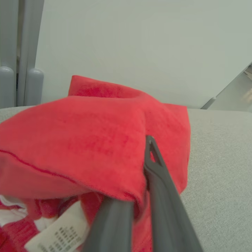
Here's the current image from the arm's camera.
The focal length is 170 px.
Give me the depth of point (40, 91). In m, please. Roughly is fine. 0.54 m.
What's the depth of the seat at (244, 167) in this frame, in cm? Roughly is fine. 38 cm.
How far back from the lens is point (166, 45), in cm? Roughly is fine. 59 cm.
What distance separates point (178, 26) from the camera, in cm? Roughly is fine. 55 cm.
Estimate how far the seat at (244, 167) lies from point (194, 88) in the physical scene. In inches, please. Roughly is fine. 21 in.
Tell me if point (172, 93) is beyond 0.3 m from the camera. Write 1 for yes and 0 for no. 1
